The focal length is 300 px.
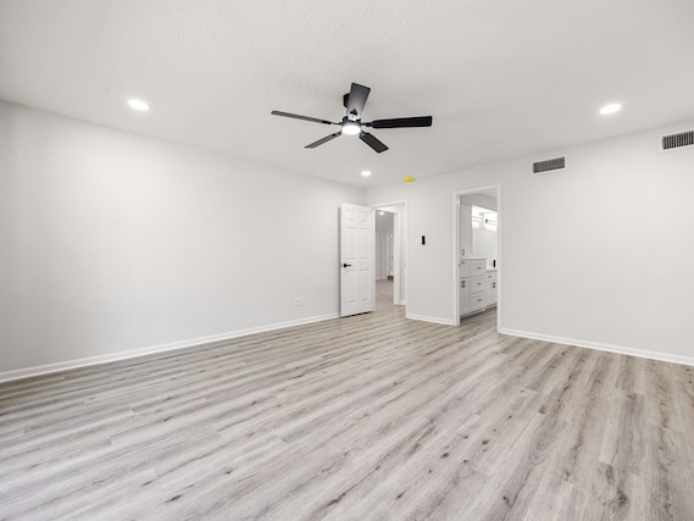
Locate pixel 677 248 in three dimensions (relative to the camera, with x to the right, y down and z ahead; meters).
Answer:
(3.61, -0.13, 3.23)

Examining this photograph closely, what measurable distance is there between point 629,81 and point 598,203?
65.8 inches

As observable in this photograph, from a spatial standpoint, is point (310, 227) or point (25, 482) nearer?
point (25, 482)

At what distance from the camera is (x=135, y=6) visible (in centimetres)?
181

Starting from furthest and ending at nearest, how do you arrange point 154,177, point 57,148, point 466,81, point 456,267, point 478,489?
point 456,267 → point 154,177 → point 57,148 → point 466,81 → point 478,489

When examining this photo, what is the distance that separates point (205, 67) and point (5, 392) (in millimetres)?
3220

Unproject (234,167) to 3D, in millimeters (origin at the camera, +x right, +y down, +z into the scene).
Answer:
(-1626, -1351, 4421)

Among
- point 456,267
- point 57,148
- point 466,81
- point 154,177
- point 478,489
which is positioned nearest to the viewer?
point 478,489

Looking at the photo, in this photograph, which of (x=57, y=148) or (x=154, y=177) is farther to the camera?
(x=154, y=177)

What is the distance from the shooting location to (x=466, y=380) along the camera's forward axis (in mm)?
2814

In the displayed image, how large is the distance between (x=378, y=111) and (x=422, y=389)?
2637 millimetres

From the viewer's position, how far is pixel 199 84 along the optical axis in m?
2.59

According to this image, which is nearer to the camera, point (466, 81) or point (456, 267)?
point (466, 81)

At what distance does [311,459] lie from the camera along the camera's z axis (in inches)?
68.2

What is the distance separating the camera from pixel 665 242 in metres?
3.30

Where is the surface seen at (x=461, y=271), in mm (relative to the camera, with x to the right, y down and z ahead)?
(2074, 197, 5397)

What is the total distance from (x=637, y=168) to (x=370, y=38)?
3.56 meters

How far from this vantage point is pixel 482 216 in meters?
6.82

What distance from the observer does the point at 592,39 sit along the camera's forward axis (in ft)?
6.50

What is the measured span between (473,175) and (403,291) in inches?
142

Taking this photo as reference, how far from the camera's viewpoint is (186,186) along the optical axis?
13.0 feet

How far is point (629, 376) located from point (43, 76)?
585 centimetres

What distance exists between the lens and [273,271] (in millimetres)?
4863
